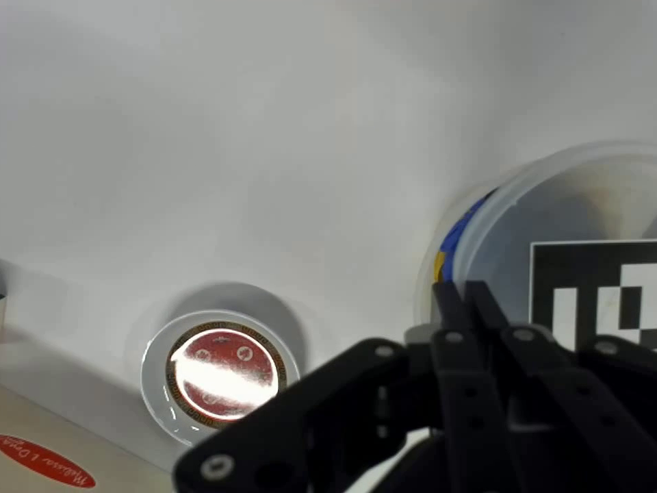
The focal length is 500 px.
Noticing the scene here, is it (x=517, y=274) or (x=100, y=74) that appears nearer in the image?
(x=517, y=274)

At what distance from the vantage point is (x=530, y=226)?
17.8 centimetres

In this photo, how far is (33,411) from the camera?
0.298 meters

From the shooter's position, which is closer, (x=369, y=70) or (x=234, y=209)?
(x=369, y=70)

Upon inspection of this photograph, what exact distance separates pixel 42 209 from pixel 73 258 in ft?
0.096

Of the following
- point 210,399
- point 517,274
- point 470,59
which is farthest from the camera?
point 210,399

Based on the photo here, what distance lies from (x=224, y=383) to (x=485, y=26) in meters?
0.230

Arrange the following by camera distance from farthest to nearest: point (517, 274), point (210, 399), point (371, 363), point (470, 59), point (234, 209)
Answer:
point (210, 399) > point (234, 209) > point (470, 59) > point (517, 274) > point (371, 363)

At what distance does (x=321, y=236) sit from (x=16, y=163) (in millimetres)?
160

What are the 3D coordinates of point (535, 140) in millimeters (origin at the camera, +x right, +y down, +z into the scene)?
(104, -53, 244)

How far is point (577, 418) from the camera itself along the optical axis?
86mm

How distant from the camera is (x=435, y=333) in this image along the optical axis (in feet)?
0.421

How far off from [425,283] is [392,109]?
0.304 ft

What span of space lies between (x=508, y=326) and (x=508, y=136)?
0.475 ft

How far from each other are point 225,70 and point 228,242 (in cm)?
8.7

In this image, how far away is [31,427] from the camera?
0.289 metres

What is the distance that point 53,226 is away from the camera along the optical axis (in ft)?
0.912

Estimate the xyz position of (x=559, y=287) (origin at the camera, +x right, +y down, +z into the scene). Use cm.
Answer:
(8.2, 1.5, 17.2)

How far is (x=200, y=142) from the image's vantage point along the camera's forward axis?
0.260 m

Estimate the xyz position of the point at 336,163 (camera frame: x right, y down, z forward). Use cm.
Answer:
(0.4, -4.2, 25.6)

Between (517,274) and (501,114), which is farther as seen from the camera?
(501,114)

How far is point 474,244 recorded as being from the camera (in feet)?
0.573

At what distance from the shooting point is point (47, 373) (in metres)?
0.299
